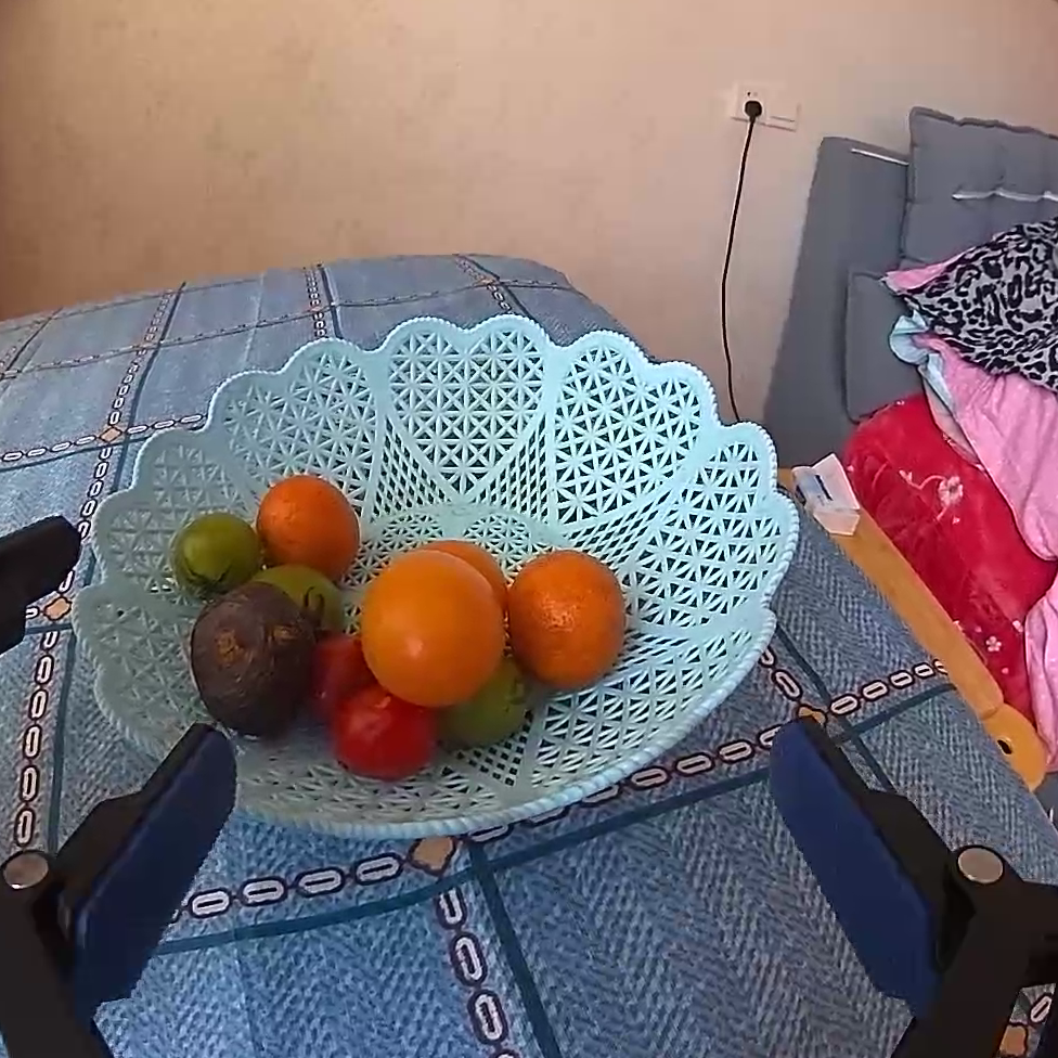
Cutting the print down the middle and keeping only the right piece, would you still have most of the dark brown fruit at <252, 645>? No
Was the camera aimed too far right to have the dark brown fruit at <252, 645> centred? Yes
